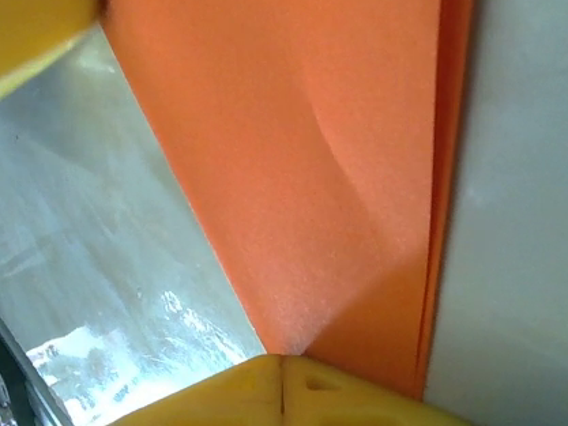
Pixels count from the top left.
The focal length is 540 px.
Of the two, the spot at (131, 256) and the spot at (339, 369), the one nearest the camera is the spot at (339, 369).
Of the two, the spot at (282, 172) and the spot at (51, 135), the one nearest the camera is the spot at (282, 172).
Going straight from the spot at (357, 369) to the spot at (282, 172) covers 0.032 m.
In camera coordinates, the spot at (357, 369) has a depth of 0.082 m.
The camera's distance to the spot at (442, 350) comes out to 0.068 m.
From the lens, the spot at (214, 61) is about 0.081 m away.
